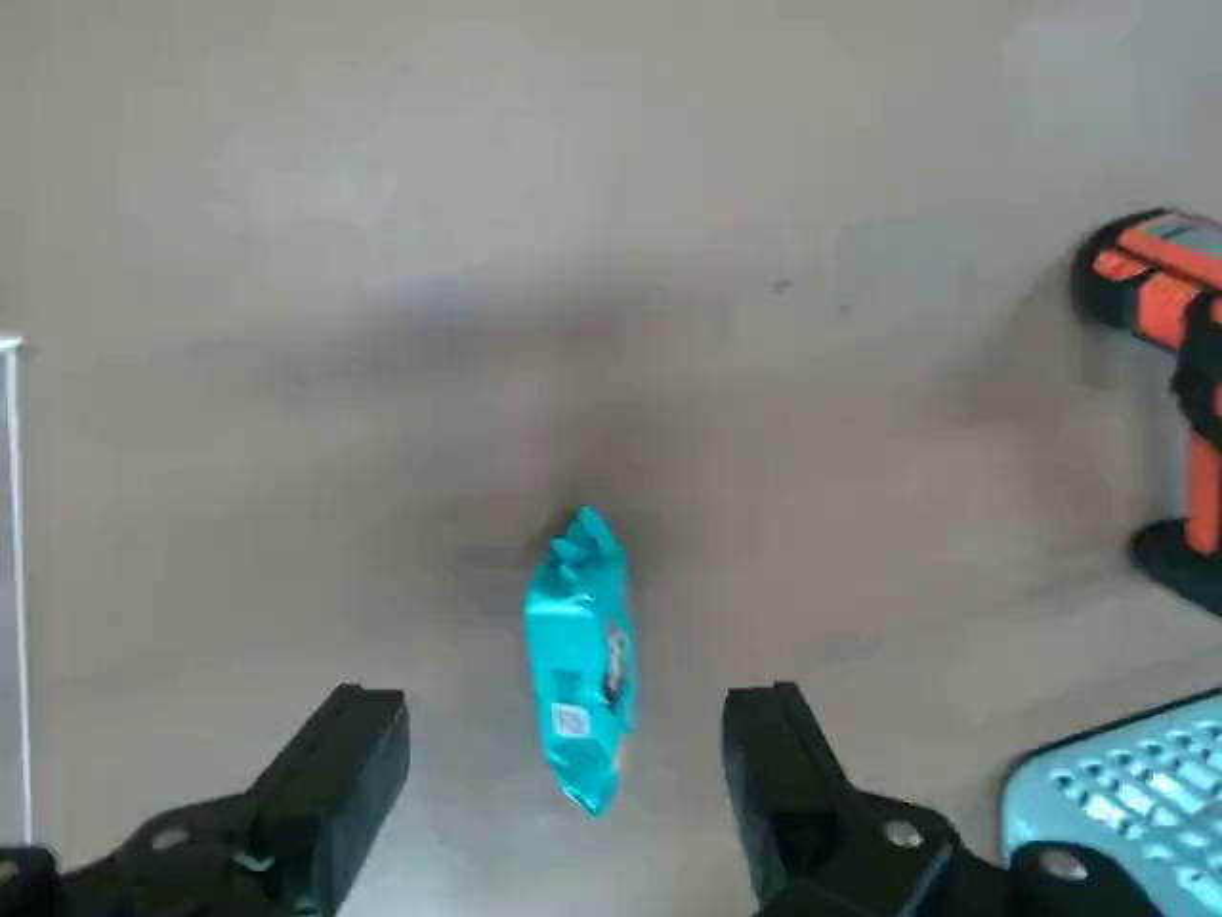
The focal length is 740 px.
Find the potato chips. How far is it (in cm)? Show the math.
Location: (583, 660)
Opposite edges: (569, 519), (595, 814)
Apparent size = √((595 − 569)² + (814 − 519)²) = 296 px
True size ≈ 13.0 cm
Depth = focal length × true size / apparent size = 740 × 13.0 / 296 = 32.5 cm
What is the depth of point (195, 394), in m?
0.296
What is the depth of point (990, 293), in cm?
35.2
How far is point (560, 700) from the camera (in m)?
0.316
